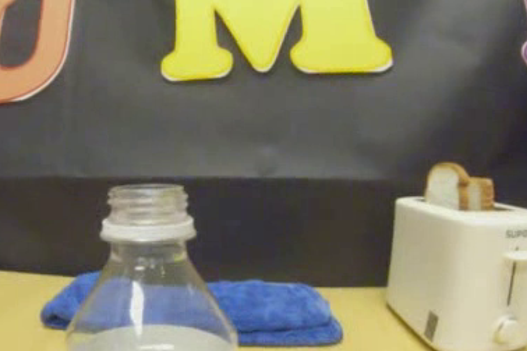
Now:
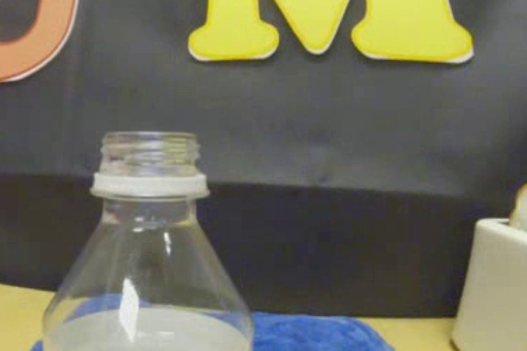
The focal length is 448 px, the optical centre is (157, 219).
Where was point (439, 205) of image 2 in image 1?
[363, 187]
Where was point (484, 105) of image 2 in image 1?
[401, 104]
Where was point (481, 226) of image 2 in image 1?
[399, 202]
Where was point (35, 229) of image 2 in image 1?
[41, 224]
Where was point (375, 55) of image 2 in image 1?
[310, 69]
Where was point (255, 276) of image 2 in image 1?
[216, 251]
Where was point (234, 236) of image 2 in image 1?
[202, 220]
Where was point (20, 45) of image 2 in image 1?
[23, 70]
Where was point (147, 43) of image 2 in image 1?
[127, 68]
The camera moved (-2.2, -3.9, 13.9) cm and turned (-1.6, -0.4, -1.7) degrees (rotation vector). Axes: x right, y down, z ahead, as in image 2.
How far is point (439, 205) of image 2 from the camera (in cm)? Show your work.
Same point in image 1: (363, 187)
Lens distortion: too large to triangulate
Depth ≈ 43.6 cm
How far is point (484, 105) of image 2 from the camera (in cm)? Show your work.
Same point in image 1: (401, 104)
Lens distortion: too large to triangulate
Depth ≈ 39.6 cm
